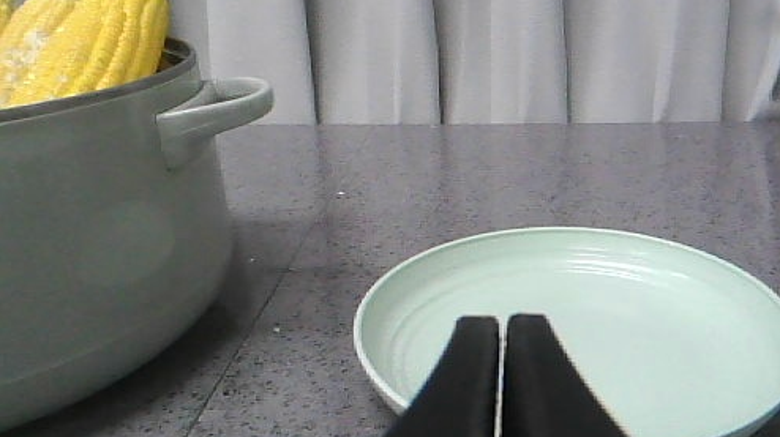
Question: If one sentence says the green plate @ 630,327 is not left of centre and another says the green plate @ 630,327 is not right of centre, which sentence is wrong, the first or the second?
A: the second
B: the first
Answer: A

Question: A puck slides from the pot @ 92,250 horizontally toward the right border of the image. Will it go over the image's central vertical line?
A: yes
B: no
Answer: A

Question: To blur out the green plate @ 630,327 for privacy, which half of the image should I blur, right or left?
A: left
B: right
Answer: B

